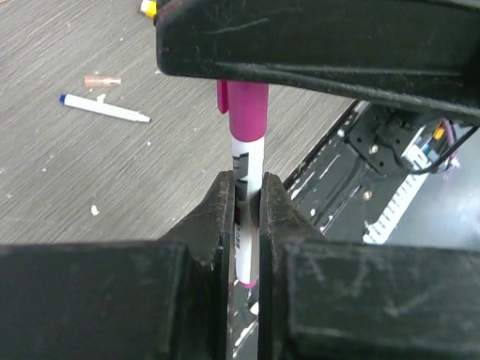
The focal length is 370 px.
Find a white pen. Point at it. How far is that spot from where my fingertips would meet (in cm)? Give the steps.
Where the fingertips would meet: pixel (244, 180), depth ≈ 14.9 cm
White pen: pixel (69, 100), depth ≈ 34.2 cm
Ahead = object depth − fingertip depth = 34.2 − 14.9 = 19.3 cm
Right of the fingertips ≈ -16.7 cm
Down from the fingertips ≈ -5.3 cm
Distance = √(ahead² + right² + down²) = √(19.3² + (-16.7)² + (-5.3)²) = 26.1 cm
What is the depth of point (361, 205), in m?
0.43
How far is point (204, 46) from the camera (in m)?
0.08
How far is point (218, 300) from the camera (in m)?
0.07
